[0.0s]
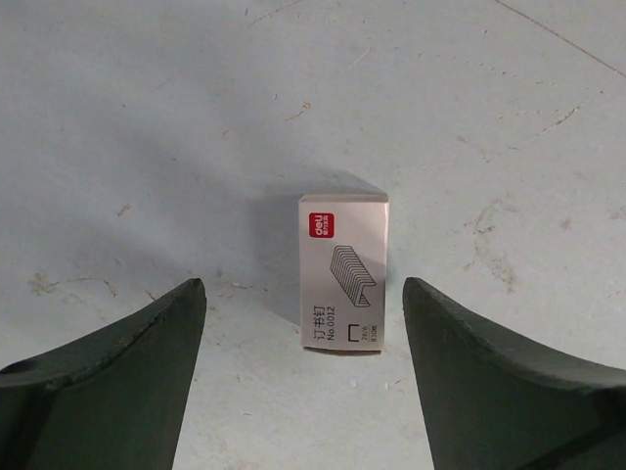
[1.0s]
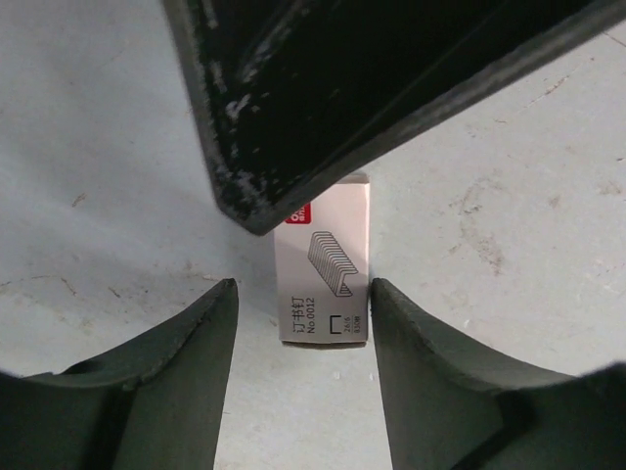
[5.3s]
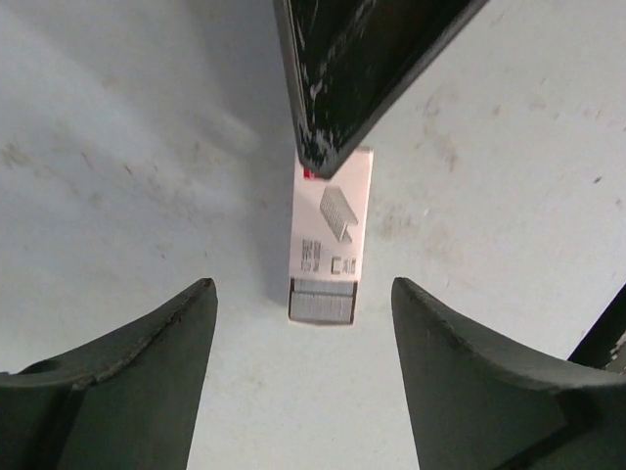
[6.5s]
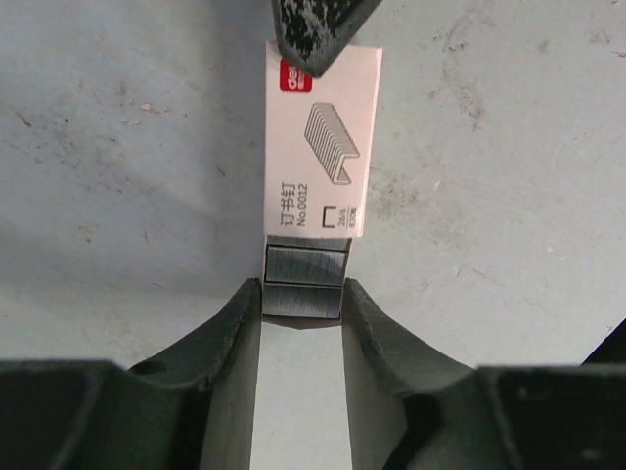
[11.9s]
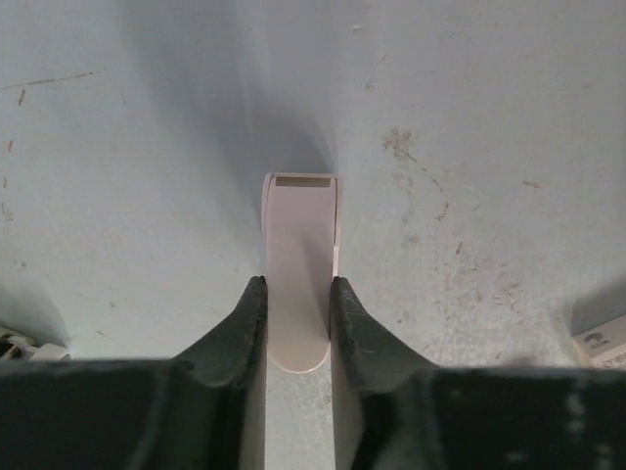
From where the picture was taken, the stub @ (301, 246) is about 13.7 cm away.
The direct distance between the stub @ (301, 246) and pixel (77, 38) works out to 10.4 cm.
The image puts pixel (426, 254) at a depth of 17.7 cm.
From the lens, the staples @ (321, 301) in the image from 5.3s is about 18.1 cm away.
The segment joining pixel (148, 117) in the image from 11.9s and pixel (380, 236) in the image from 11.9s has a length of 10.0 cm.
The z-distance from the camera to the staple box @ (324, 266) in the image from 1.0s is 13.4 cm.
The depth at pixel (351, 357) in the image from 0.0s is 17.1 cm.
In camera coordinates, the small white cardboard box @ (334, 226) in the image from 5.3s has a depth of 17.4 cm.
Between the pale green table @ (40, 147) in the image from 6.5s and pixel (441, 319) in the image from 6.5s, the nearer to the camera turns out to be the pale green table @ (40, 147) in the image from 6.5s.
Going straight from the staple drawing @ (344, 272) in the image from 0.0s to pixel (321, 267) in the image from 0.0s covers 0.8 cm.
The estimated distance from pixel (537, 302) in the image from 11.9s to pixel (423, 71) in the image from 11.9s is 11.4 cm.
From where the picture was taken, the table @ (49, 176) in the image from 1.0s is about 15.0 cm away.
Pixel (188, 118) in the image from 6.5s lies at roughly 13.1 cm from the camera.
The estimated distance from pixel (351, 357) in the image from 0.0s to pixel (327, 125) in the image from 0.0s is 9.2 cm.
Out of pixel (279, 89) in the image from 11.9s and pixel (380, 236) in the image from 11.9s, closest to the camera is pixel (279, 89) in the image from 11.9s.
